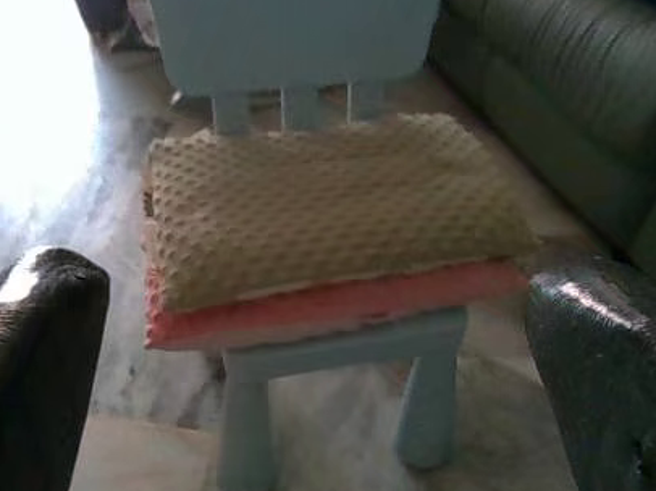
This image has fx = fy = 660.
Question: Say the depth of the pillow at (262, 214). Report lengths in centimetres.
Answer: around 73.3 cm

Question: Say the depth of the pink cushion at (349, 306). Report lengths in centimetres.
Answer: around 71.4 cm

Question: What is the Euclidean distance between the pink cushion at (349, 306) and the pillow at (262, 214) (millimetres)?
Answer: around 139 mm

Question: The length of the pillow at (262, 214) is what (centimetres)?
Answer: around 41.3 cm

